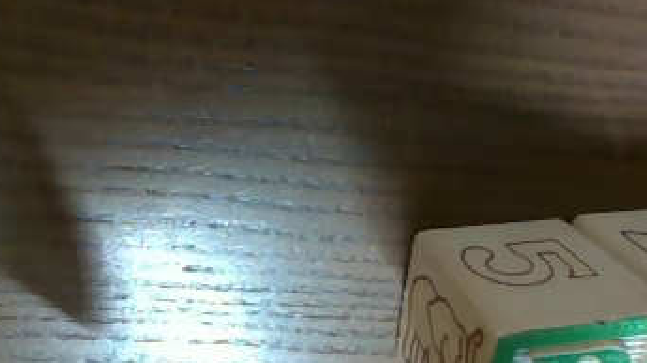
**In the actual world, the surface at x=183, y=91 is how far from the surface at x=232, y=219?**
23 millimetres

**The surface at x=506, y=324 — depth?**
86 millimetres

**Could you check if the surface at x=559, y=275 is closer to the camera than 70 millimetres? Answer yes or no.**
No

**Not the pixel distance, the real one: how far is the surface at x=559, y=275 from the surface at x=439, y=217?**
22 millimetres

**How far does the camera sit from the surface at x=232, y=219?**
102 millimetres

